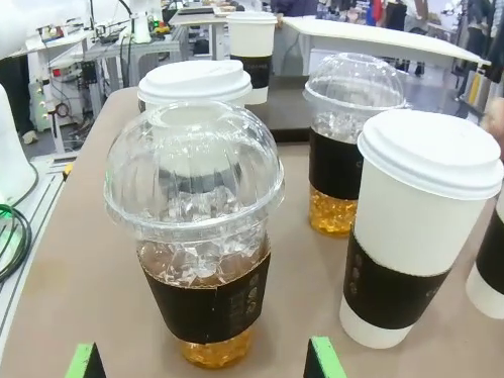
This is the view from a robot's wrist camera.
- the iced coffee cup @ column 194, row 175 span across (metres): 0.080
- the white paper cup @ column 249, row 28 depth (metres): 0.542
